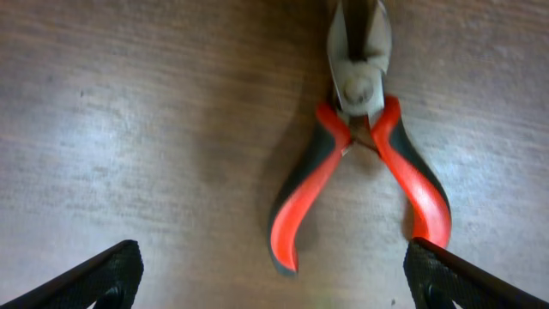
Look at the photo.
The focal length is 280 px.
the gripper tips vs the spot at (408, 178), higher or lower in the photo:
lower
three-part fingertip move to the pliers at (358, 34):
24 mm to the right, 68 mm up, 13 mm forward
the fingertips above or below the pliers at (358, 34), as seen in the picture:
below
